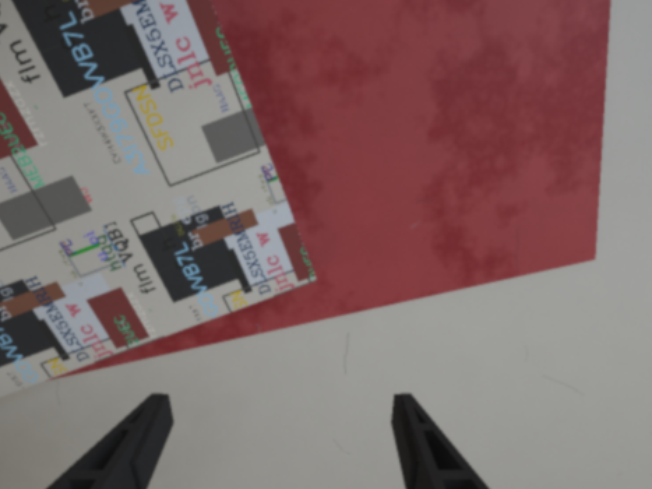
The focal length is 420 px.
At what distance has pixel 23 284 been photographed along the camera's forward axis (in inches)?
6.27

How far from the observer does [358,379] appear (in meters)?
0.204

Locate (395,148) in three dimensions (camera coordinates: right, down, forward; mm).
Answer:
(28, -38, 175)

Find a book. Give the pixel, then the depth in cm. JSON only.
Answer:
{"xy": [57, 175], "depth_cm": 15.1}

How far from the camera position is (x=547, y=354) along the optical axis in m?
0.214

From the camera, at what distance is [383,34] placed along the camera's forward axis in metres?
0.163

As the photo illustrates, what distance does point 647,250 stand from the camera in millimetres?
204

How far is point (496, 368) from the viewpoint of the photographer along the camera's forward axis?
8.36 inches

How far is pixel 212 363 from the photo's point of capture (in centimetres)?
19.2

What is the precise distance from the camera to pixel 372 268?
0.188 m

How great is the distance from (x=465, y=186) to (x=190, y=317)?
0.128 meters

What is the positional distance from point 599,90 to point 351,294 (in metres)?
0.131

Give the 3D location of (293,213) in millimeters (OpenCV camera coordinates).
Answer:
(-13, -12, 176)
